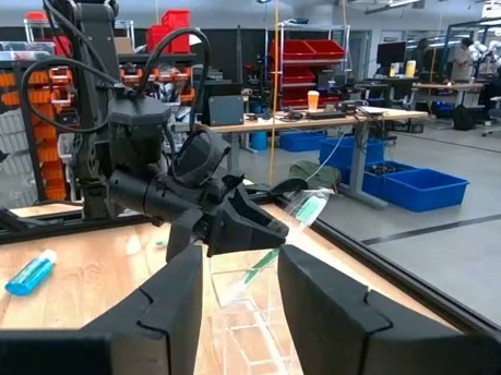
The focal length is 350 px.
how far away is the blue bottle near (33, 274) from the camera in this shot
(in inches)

19.5in

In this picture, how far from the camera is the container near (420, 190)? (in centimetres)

267.3cm

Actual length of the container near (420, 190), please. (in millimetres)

621mm

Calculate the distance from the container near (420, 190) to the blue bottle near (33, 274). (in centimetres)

288.8cm

